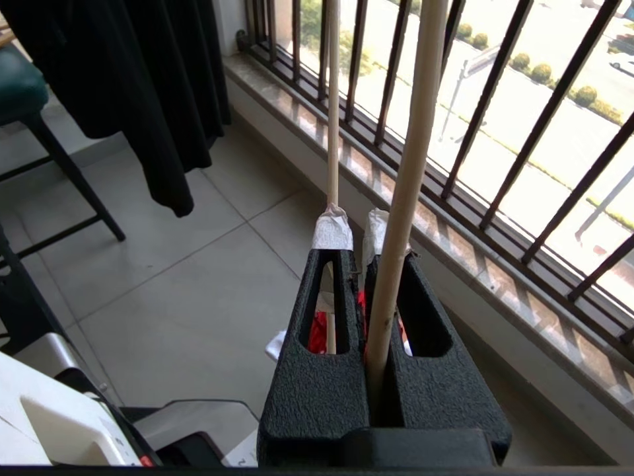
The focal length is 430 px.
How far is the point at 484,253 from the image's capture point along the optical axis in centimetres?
105.1

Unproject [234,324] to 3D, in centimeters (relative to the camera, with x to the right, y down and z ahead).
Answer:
(-23.7, 24.4, 123.0)

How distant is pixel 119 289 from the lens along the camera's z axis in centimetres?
128.6

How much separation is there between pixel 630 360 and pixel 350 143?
2.807 feet

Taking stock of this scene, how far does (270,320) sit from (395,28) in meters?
0.818

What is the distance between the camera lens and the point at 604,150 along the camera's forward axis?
728 mm

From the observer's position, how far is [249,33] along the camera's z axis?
1.473m

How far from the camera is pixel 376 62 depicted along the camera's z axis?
1106mm

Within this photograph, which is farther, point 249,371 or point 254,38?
point 254,38

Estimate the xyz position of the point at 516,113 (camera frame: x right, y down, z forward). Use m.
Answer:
(0.399, -0.250, 0.855)

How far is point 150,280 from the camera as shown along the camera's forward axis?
4.284 feet

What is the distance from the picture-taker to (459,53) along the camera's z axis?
88.4 centimetres

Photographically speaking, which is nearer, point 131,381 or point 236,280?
point 131,381

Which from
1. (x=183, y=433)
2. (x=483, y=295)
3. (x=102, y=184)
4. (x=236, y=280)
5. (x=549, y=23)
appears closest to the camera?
(x=549, y=23)

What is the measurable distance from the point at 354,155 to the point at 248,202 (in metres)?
0.435

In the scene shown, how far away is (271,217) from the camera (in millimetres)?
1451

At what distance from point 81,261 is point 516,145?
4.136ft

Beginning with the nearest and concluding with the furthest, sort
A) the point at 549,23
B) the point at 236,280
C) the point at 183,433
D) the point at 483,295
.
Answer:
the point at 549,23 < the point at 183,433 < the point at 483,295 < the point at 236,280

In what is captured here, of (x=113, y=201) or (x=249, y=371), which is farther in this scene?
(x=113, y=201)

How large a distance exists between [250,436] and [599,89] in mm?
881

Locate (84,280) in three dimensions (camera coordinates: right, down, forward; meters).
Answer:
(-0.703, 0.128, 1.301)

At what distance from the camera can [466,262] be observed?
3.422ft

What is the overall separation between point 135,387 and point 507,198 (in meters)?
1.041
